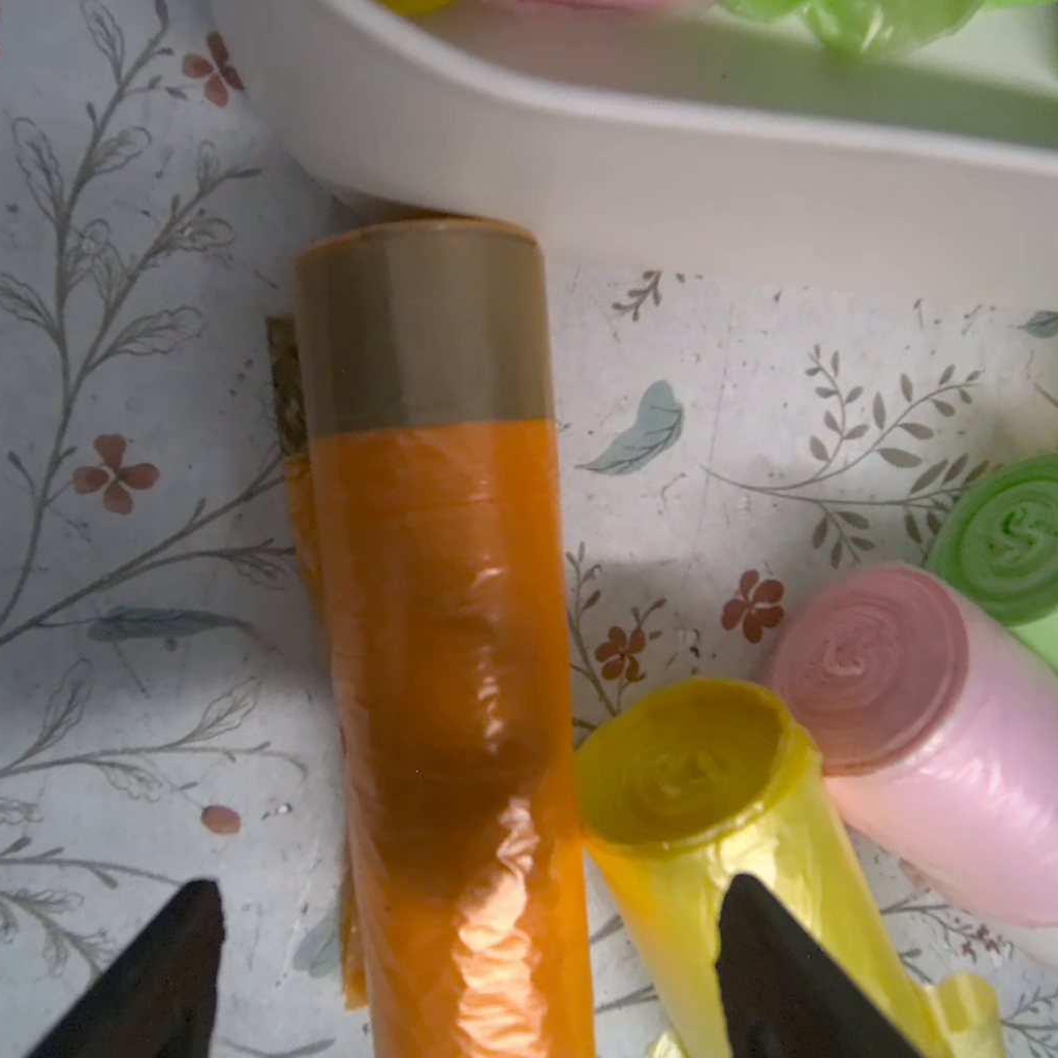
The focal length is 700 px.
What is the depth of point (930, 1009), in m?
0.140
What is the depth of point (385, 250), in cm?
10.5
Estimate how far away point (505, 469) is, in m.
0.112
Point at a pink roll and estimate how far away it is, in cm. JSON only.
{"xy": [978, 768], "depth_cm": 12.5}
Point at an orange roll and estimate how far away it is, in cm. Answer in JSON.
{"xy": [421, 320], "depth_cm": 10.7}
